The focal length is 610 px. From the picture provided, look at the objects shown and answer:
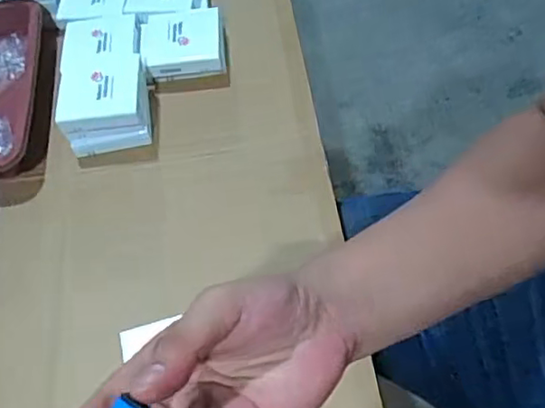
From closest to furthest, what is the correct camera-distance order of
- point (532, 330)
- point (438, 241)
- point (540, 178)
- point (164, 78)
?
point (438, 241), point (540, 178), point (532, 330), point (164, 78)

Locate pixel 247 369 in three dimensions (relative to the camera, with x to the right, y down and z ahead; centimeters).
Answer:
(-1.4, 8.7, 33.1)

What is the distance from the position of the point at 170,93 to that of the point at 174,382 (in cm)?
47.6

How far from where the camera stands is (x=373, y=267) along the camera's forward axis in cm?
36.8

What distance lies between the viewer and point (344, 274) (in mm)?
363

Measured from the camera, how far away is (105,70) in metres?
0.629

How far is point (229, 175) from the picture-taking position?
2.072ft

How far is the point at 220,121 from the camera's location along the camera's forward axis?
0.663m

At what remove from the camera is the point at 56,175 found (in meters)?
0.622

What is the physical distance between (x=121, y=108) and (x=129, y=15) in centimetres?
16.7

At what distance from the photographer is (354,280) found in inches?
14.26

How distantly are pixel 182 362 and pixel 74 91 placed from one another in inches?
16.68

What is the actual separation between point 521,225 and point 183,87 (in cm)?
41.9

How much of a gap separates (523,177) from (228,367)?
0.242m

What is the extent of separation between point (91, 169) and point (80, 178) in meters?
0.017

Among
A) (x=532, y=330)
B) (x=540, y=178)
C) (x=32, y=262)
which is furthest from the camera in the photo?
(x=32, y=262)

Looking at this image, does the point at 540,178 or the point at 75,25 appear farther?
the point at 75,25

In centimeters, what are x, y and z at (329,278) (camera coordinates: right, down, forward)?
(3.2, 4.2, 36.0)

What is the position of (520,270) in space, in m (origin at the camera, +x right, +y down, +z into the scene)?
(0.156, 0.041, 0.411)

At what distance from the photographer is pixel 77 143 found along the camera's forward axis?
24.97 inches

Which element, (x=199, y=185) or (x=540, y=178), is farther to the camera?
(x=199, y=185)

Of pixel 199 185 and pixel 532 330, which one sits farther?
pixel 199 185

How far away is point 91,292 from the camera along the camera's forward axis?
578 millimetres
